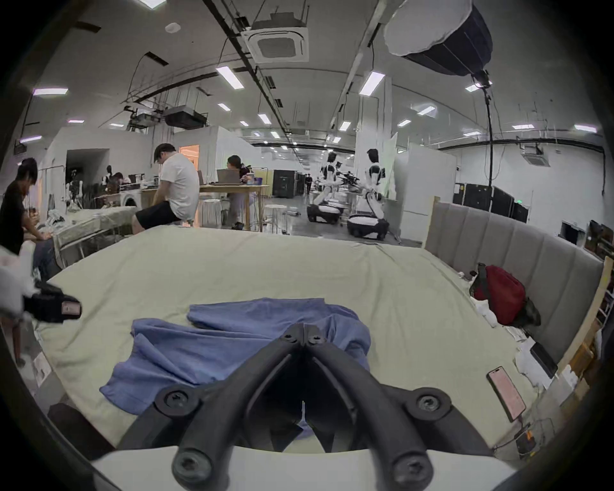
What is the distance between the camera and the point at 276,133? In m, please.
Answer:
7.25
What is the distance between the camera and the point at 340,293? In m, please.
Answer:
0.56
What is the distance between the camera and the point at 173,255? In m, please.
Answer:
0.68
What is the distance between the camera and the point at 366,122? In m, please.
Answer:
4.86
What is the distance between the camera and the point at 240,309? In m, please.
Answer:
0.42
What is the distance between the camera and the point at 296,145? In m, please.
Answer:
7.38
